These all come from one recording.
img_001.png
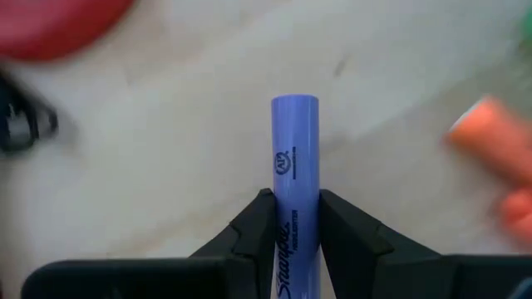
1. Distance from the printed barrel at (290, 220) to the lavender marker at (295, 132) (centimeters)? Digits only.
3.0
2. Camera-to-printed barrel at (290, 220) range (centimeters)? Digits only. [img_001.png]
9.1
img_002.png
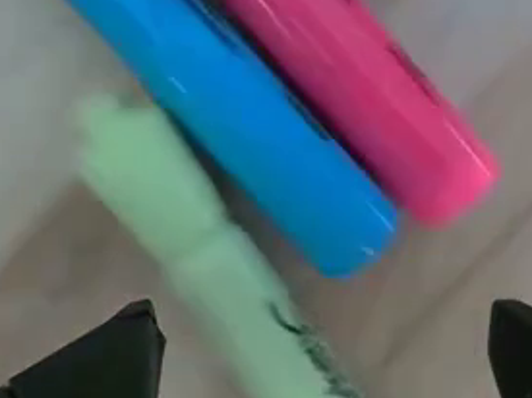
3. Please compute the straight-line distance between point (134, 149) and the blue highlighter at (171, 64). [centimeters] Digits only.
1.6
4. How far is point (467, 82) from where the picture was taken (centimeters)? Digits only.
12.7
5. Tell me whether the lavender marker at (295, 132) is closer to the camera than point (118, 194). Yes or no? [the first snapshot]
yes
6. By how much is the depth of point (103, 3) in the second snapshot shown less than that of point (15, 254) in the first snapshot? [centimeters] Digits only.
6.3
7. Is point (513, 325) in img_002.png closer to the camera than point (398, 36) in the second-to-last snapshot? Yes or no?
yes
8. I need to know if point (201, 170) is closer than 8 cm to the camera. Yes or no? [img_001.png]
no
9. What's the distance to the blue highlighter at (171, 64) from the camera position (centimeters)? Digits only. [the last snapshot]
10.1
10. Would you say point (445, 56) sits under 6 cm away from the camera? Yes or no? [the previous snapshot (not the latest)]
no
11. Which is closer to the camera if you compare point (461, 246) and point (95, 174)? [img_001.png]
point (461, 246)
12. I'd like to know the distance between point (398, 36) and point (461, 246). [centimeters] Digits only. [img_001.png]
10.2
